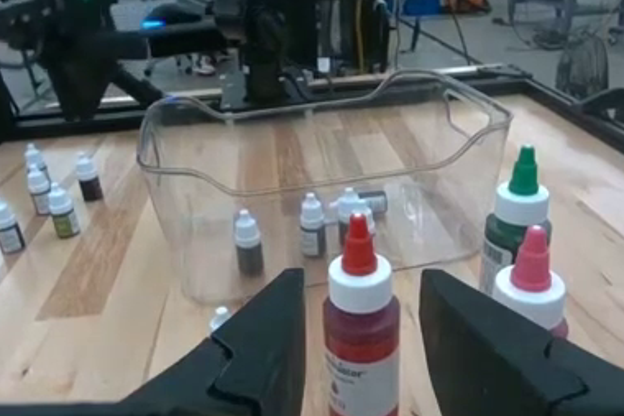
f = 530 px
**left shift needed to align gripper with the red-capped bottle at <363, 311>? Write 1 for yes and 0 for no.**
0

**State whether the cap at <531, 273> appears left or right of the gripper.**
Going by the photo, right.

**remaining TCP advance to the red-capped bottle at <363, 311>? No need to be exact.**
Close to 9cm.

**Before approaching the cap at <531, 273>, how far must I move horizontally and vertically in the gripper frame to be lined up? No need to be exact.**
Move the gripper 8cm to the right and 5cm down.

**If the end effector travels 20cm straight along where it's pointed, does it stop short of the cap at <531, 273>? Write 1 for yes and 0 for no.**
0

